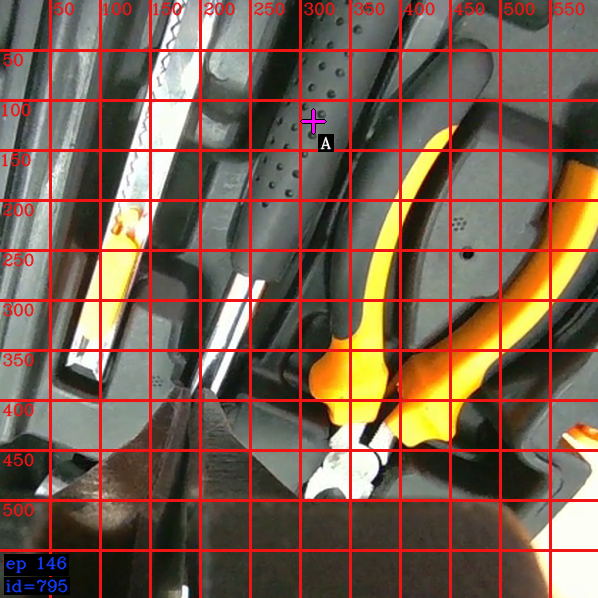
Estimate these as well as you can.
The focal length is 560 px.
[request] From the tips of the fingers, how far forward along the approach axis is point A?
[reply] 3.3 centimetres.
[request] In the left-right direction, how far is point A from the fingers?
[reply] Right by 2.8 centimetres.
